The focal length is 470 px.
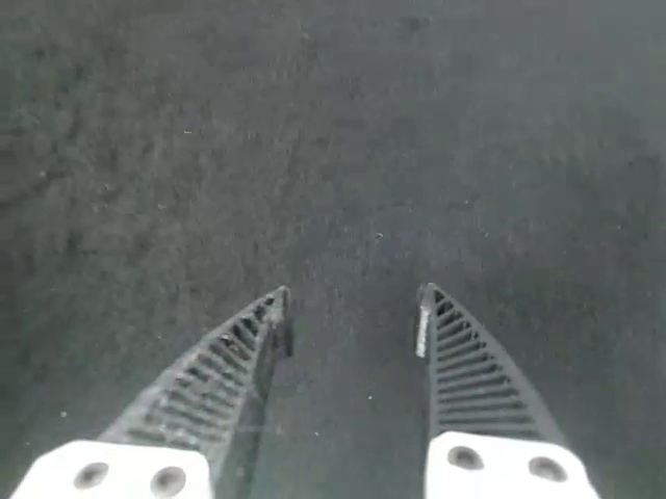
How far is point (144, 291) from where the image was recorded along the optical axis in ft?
0.61

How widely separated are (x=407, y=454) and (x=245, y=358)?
101mm

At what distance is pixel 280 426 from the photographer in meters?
0.18

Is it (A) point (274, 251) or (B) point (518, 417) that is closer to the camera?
(B) point (518, 417)

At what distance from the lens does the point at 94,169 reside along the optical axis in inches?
7.79

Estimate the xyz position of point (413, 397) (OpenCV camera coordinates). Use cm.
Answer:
(3.4, 5.8, 18.3)

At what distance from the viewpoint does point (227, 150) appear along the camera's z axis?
0.668ft

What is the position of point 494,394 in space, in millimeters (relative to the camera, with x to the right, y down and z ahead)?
(35, 30, 97)

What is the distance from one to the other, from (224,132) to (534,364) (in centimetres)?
16.0

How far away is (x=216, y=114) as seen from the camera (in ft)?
0.68

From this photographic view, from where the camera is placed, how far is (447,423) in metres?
0.09

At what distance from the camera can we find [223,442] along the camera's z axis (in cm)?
8.5

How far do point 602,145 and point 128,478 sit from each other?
22.4 centimetres

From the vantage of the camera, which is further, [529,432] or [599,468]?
[599,468]

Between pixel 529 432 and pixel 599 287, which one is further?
pixel 599 287

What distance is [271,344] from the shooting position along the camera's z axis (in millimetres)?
116

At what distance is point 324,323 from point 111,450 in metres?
0.12

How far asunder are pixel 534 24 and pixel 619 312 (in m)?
0.14

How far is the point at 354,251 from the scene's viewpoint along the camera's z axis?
7.69 inches

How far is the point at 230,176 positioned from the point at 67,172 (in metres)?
0.07

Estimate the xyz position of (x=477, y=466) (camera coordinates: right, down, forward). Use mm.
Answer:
(25, 36, 78)
